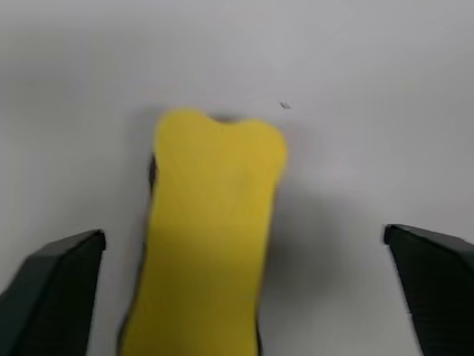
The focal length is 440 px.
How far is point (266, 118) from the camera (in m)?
0.133
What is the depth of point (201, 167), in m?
0.110
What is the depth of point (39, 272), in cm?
7.4
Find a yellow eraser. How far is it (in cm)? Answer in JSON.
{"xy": [188, 337], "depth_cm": 10.5}
